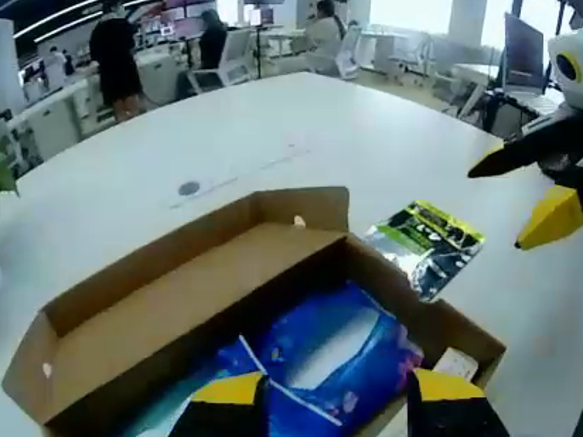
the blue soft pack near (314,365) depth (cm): 19.3
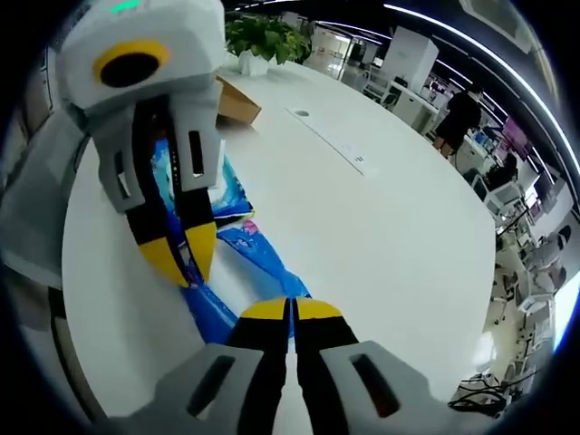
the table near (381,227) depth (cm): 27.8
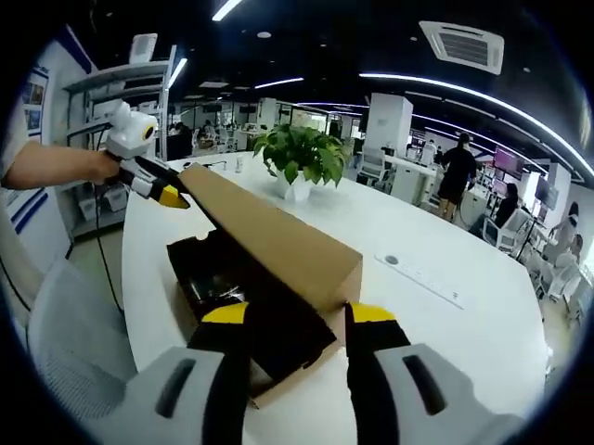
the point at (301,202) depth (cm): 76.5
